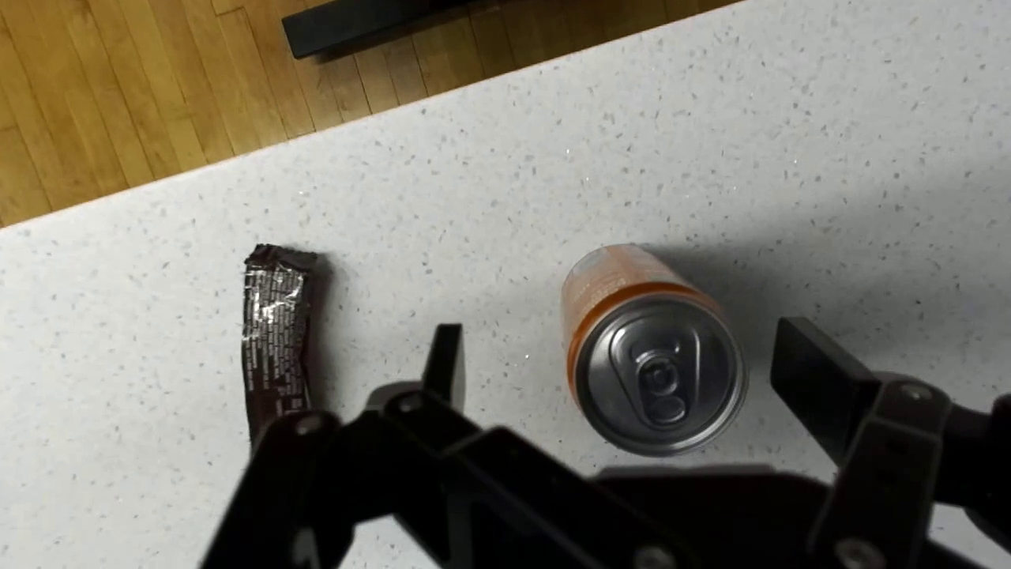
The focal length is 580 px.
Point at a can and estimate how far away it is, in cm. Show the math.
Location: (654, 358)
Edge pixels: (570, 387), (720, 310)
Size in pixels = sqrt((720 - 570)^2 + (387 - 310)^2) = 169 px
Real size ≈ 5.0 cm
Depth = focal length * real size / size in pixels = 580 * 5.0 / 169 = 17.2 cm
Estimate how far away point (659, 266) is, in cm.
21.0
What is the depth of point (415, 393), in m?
0.12
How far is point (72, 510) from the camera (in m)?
0.32
